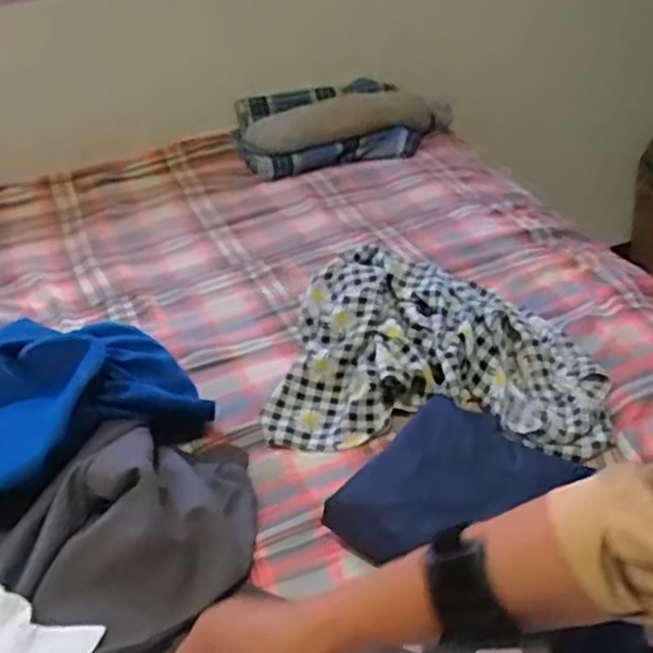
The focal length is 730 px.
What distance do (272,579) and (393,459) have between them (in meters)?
0.15

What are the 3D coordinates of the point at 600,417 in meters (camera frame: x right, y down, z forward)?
(0.280, 0.092, 0.718)

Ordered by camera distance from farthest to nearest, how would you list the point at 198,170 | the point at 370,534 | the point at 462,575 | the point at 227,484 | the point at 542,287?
the point at 198,170, the point at 542,287, the point at 227,484, the point at 370,534, the point at 462,575

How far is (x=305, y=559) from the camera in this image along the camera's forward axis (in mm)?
638

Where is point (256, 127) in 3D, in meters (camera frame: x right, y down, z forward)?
(-0.127, -0.379, 1.540)

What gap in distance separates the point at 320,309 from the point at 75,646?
0.47 meters

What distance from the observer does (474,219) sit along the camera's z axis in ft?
3.78

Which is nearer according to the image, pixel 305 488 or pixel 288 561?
pixel 288 561

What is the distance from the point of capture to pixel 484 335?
79.0 centimetres

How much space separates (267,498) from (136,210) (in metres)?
0.77

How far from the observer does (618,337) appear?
2.719 ft

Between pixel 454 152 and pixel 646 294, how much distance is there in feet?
1.78

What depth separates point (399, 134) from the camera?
1410 millimetres

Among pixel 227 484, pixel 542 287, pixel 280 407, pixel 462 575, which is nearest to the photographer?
pixel 462 575

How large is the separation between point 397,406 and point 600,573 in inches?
17.24

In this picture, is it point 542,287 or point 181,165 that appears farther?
point 181,165

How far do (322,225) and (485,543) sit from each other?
836 millimetres

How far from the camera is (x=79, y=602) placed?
58.0 cm

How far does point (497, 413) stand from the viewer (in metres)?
0.74

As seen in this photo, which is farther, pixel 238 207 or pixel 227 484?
pixel 238 207

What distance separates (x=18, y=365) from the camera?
0.84 metres

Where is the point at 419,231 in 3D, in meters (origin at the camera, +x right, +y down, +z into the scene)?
(0.149, -0.143, 1.174)

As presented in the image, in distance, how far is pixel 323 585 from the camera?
2.025 ft
